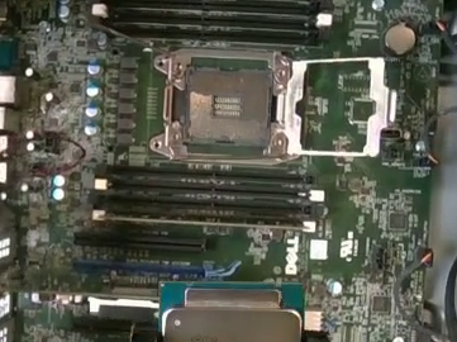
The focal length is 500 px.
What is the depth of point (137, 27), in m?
0.34
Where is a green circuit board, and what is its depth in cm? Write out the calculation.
Pixel: (363, 228)
Edge pixels: (14, 180), (429, 184)
Span in the image = √((429 - 14)² + (184 - 180)²) = 415 px
Physical span ≈ 28.8 cm
Distance from the camera = focal length × physical span / span in the image = 500 × 28.8 / 415 = 34.7 cm
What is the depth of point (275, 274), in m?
0.35
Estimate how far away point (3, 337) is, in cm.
33.8
